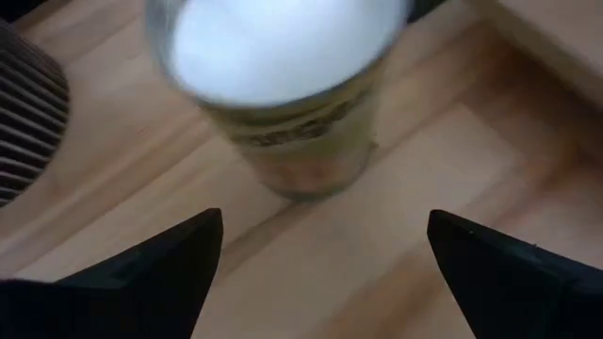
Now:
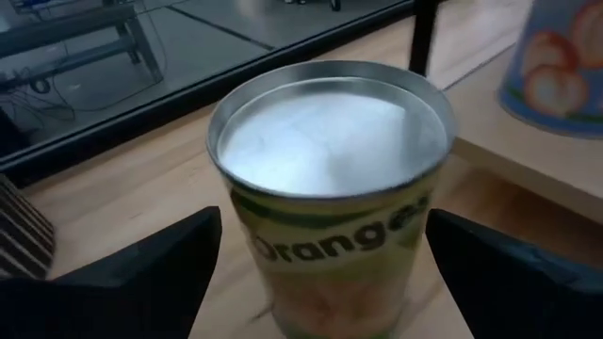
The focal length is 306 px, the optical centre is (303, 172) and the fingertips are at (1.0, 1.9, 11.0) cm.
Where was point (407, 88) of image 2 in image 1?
out of view
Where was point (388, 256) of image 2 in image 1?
[336, 137]
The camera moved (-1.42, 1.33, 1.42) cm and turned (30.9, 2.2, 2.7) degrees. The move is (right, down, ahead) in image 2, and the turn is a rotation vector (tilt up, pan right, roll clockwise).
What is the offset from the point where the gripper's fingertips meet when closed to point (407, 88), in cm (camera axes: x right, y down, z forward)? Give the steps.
Match in image 1: out of view, so can't triangulate
Estimated depth ≈ 9.8 cm
Right of the camera = (x - centre x) × depth / focal length = (407 - 303) × 9.8 / 306 = 3.3 cm
Down from the camera = (y - centre y) × depth / focal length = (88 - 172) × 9.8 / 306 = -2.7 cm
Offset = (right, down, depth) - fingertips = (3.3, -2.7, 9.8) - (1.0, 1.9, 11.0) = (2.3, -4.6, -1.2) cm
Between the fingers? no
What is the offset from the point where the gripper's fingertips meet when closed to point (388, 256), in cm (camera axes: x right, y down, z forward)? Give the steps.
Match in image 1: (336, 137)
Lens distortion: small
With the camera's turn undone = (336, 137) rotated by (-30.9, -2.2, -2.7) degrees = (329, 309)
Shift in x = 329 - 388 = -59 px
Pixels from centre = 329 - 303 = 26 px
Depth = (focal length × move right - pixels from centre × move ahead) / shift = (306 × (-1.42) - 26 × 1.42) / (-59) = (-434.52 - 36.92) / (-59) = -471.44 / (-59) = 8.0 cm
Right of the camera = (x - centre x) × depth / focal length = (388 - 303) × 8.0 / 306 = 2.2 cm
Down from the camera = (y - centre y) × depth / focal length = (256 - 172) × 8.0 / 306 = 2.2 cm
Offset = (right, down, depth) - fingertips = (2.2, 2.2, 8.0) - (1.0, 1.9, 11.0) = (1.2, 0.3, -3.0) cm
Between the fingers? maybe
